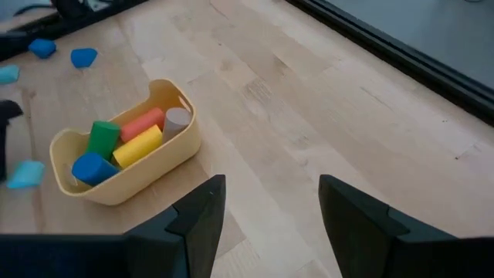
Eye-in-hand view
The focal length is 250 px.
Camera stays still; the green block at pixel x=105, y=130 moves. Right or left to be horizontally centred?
Right
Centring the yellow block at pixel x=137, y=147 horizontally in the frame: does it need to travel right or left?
Right
